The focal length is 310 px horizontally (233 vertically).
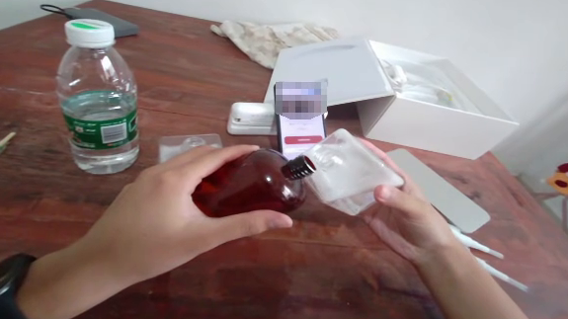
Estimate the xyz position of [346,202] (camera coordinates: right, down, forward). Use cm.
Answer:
(5.9, 5.0, 30.9)

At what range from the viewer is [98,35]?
22.3 centimetres

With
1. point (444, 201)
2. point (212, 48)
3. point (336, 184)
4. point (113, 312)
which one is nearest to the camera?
point (336, 184)

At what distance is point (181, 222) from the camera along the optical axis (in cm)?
23.3

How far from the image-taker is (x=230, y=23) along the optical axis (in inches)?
27.96

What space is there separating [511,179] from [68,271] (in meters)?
0.610

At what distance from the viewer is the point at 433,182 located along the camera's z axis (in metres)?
0.462

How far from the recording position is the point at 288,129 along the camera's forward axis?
43.6cm

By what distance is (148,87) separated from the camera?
519mm

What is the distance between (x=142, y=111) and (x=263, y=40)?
38.9 centimetres

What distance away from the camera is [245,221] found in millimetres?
241

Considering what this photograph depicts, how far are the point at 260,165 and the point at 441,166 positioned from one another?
401 millimetres

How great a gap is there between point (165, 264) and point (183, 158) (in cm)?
8.9

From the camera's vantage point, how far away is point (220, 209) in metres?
0.273

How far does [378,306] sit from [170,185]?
10.02 inches

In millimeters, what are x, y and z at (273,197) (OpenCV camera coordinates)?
(-8, 36, 259)

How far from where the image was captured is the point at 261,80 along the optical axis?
0.602 metres

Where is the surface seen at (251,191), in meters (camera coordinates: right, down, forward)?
(-0.024, 0.031, 0.260)

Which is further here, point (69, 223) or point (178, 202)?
point (69, 223)

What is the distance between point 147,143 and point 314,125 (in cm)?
22.6

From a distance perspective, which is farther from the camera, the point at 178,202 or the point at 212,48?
the point at 212,48

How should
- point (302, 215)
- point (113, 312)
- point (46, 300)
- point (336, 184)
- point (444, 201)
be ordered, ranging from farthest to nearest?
point (444, 201) > point (302, 215) > point (113, 312) > point (336, 184) > point (46, 300)

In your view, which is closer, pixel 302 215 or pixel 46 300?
pixel 46 300
